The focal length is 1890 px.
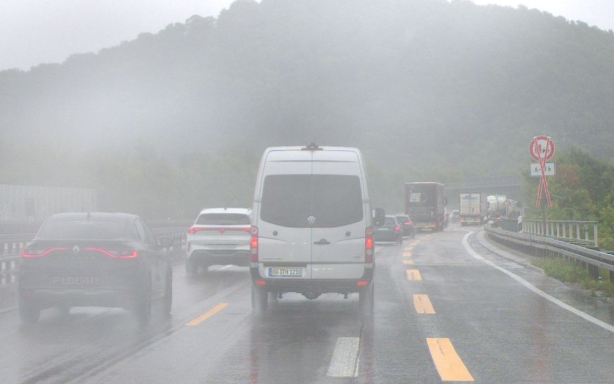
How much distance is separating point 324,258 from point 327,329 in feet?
3.55

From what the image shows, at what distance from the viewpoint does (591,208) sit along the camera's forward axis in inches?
2112

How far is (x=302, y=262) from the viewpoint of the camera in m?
28.9

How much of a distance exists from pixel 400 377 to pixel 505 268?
2595 centimetres

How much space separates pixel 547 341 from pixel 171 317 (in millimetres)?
30044

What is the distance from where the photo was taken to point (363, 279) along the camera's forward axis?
28.8m

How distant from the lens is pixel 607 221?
167 feet

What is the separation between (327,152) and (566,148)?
84.5 feet

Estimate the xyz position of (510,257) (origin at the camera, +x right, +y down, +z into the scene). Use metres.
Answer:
(5.85, 1.87, 53.91)

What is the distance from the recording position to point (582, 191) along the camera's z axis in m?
53.6

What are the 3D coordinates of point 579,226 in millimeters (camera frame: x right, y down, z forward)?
(7782, 968, 53725)

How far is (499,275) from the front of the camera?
53.9 meters

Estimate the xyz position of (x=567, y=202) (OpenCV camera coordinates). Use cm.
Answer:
(746, 29, 5385)

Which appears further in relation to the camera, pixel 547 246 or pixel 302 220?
pixel 547 246

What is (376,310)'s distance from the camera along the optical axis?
28.7 meters

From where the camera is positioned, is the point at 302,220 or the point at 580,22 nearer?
the point at 302,220

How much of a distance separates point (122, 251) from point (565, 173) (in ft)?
99.0

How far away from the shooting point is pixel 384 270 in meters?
28.9

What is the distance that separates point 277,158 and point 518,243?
25939mm

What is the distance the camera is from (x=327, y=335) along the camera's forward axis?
28885 mm
